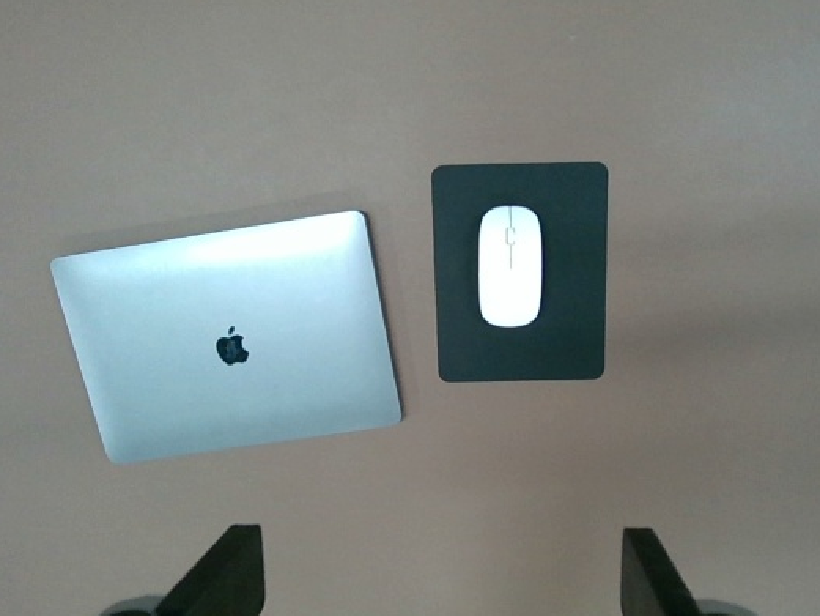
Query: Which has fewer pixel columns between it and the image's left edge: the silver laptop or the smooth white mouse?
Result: the silver laptop
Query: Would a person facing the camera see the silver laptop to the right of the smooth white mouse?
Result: yes
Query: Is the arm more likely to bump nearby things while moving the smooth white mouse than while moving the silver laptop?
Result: no
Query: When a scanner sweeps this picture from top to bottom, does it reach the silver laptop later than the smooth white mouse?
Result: yes
